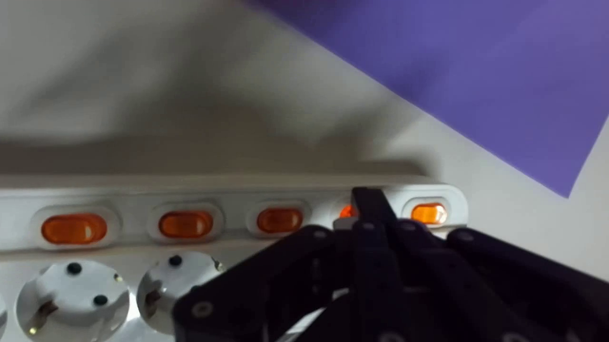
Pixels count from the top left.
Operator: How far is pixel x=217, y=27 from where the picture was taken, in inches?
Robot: around 6.9 inches
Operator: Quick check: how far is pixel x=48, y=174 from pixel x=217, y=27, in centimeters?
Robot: around 10.6 centimeters
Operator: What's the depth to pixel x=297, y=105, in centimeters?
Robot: around 19.5 centimeters
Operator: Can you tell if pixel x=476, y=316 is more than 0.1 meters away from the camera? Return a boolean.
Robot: false
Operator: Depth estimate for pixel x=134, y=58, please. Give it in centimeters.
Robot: around 16.6 centimeters
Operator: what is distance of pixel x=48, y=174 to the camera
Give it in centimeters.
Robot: around 16.2 centimeters
